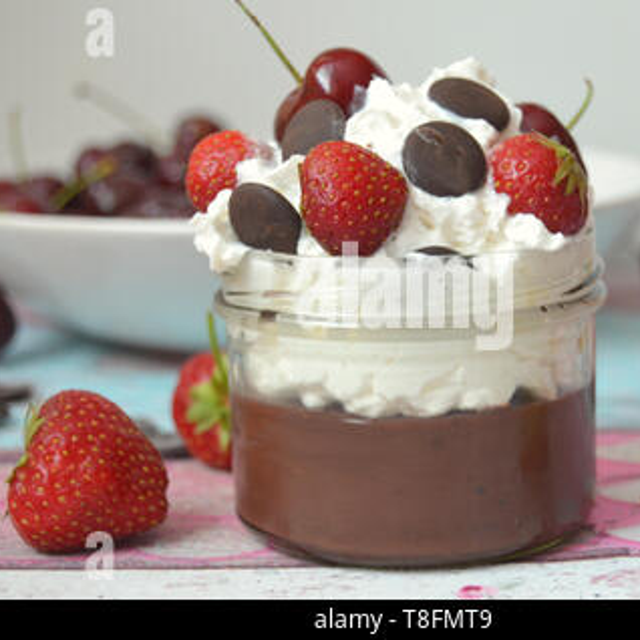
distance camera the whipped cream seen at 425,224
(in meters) ~0.434 m.
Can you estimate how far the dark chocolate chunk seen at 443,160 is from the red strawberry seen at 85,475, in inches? ~4.3 in.
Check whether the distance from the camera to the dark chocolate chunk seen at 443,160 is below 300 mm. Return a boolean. False
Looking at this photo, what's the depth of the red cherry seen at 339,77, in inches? ~18.2 in.
